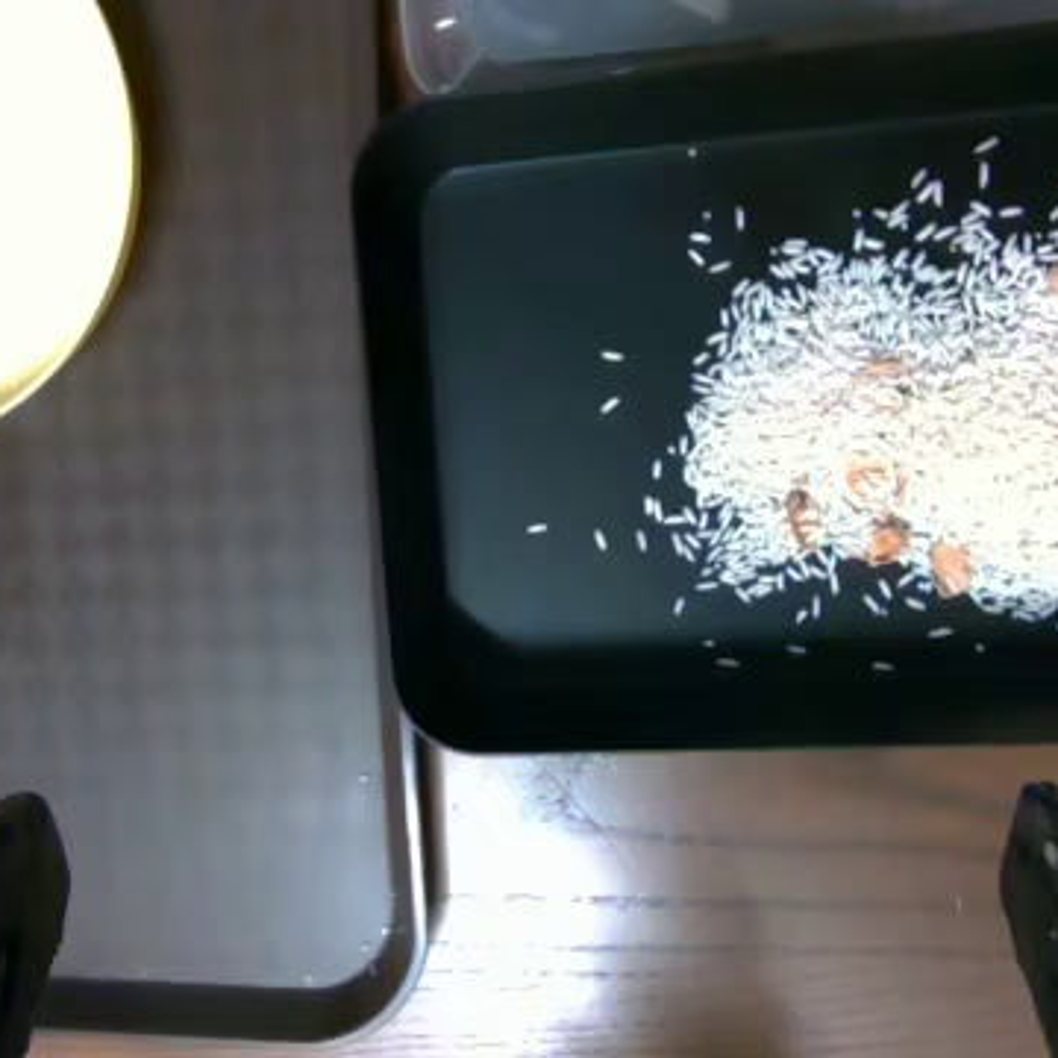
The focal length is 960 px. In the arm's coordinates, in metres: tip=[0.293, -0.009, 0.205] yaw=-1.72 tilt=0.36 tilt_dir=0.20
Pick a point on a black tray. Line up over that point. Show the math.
Black tray: at (407, 351)
Going straight down, the gripper lands at: (604, 576)
Gap right in the picture ≈ -0.063 m
Gap up in the picture ≈ 0.071 m
Picture right, in the arm's axes = (cos(yaw), sin(yaw)) = (cos(-1.72), sin(-1.72)) = (-0.149, -0.989)
Picture up, in the arm's axes = (-sin(yaw), cos(yaw)) = (0.989, -0.149)
Move = gap right * picture right + gap up * picture up = -0.063 * (-0.149, -0.989) + 0.071 * (0.989, -0.149) = (0.080, 0.052) m
Goal = tip + move = (0.293, -0.009) + (0.080, 0.052) = (0.373, 0.043) m
Length of the move = sqrt(0.080^2 + 0.052^2) = 0.095 m
Lined up already (within 0.02 m)? 0.095 >= 0.02, so no
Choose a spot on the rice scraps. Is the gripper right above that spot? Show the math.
Rice scraps: at (936, 412)
Going straight down, the gripper lands at: (604, 576)
Gap right in the picture ≈ 0.098 m
Gap up in the picture ≈ 0.052 m
Picture right, in the arm's axes = (cos(yaw), sin(yaw)) = (cos(-1.72), sin(-1.72)) = (-0.149, -0.989)
Picture up, in the arm's axes = (-sin(yaw), cos(yaw)) = (0.989, -0.149)
Move = gap right * picture right + gap up * picture up = 0.098 * (-0.149, -0.989) + 0.052 * (0.989, -0.149) = (0.037, -0.105) m
Goal = tip + move = (0.293, -0.009) + (0.037, -0.105) = (0.330, -0.114) m
Length of the move = sqrt(0.037^2 + (-0.105)^2) = 0.111 m
Lined up (within 0.02 m)? 0.111 >= 0.02, so no
